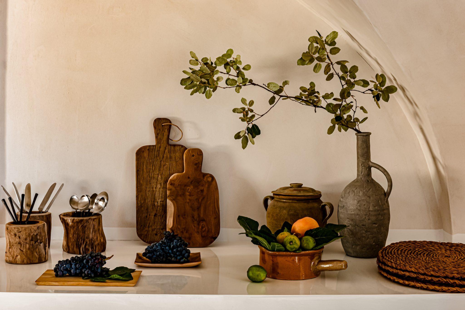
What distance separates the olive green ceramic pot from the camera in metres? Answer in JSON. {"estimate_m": 1.94}
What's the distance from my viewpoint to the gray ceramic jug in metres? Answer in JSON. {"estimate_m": 1.86}
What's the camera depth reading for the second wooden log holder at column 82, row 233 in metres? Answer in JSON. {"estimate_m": 1.96}
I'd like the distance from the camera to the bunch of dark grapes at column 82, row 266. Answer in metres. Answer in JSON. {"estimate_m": 1.71}
